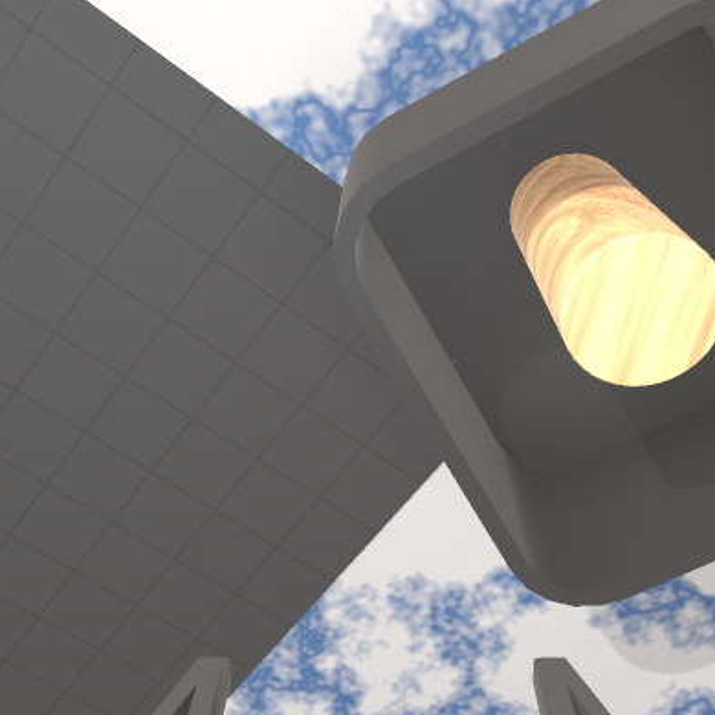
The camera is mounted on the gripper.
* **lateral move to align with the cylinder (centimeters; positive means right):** 5.6
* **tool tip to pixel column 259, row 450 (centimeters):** 20.2
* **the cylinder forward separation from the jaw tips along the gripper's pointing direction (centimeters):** 9.1
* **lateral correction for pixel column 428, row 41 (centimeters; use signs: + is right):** 1.4
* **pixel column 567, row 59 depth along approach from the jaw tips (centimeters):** 12.0
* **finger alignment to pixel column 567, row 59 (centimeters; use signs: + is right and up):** (4.7, 7.8)
